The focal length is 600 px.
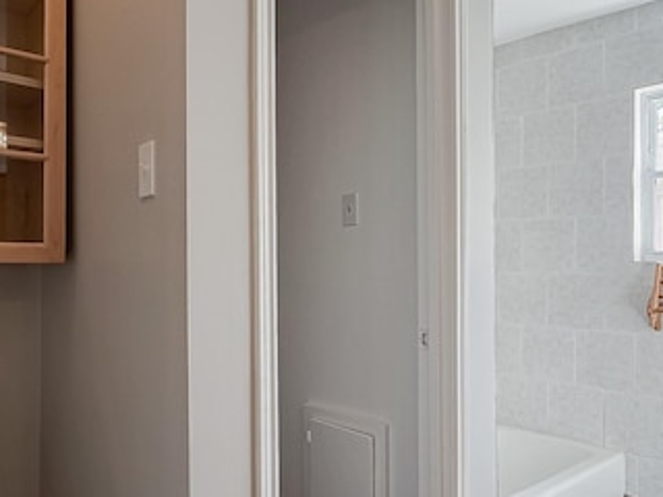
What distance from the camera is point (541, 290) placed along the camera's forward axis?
3372 millimetres

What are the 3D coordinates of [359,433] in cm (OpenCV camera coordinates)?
(10, 64, 209)

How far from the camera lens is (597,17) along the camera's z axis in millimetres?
3152

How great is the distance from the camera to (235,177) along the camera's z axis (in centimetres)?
123

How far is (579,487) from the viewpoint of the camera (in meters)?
2.73

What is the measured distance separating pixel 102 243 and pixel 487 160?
3.65 feet

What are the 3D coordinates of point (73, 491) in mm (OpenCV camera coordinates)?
(-718, 677, 1689)

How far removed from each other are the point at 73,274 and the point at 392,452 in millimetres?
1147

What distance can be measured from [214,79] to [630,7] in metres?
2.67

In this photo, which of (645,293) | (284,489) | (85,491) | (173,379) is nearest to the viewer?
(173,379)

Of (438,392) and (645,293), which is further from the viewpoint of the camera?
(645,293)

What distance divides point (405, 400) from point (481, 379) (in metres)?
0.29

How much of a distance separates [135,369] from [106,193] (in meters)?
0.45

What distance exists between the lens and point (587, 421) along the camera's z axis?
318cm

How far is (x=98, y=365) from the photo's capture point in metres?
1.55

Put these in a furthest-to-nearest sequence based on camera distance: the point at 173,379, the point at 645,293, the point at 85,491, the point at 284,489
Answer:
the point at 645,293, the point at 284,489, the point at 85,491, the point at 173,379

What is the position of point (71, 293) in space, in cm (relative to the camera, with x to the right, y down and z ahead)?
(-73, 12, 170)

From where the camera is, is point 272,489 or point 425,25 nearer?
point 272,489

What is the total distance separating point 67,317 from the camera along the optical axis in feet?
5.66

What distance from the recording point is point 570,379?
3.25m

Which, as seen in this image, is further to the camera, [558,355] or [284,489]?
[558,355]

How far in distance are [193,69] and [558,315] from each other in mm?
2716

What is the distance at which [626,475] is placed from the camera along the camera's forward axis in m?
3.01
